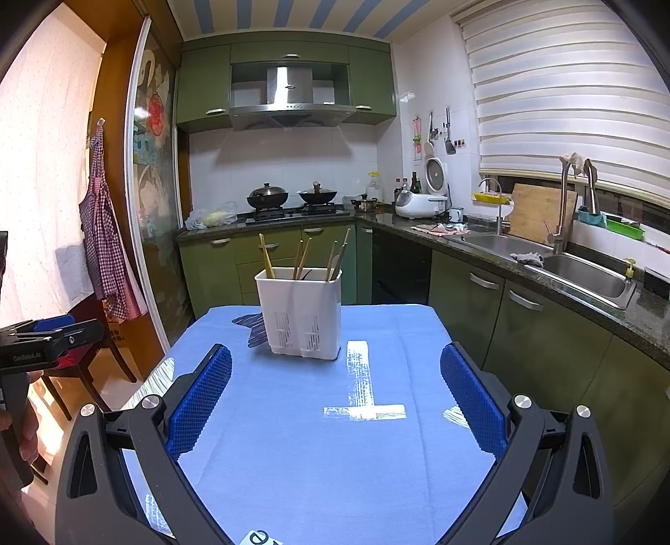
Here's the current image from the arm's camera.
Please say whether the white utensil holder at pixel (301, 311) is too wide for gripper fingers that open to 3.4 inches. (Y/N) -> Y
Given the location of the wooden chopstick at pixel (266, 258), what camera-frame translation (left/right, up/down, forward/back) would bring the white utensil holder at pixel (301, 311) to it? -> Left 2.8 inches; up 3.6 inches; forward 1.6 inches
